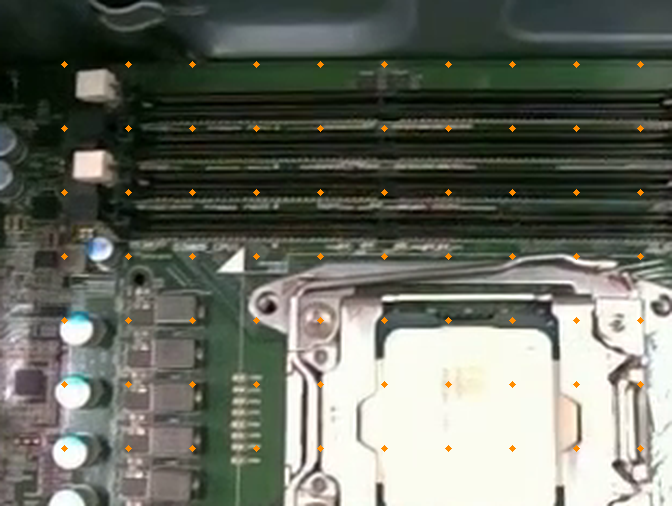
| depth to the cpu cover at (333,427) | 20 centimetres. |
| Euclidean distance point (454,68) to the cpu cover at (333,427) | 9 centimetres. |
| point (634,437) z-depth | 19 centimetres. |
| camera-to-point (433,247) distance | 21 centimetres. |
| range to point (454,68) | 22 centimetres. |
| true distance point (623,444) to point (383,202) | 8 centimetres. |
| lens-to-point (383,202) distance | 21 centimetres. |
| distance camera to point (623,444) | 19 centimetres. |
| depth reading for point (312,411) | 20 centimetres. |
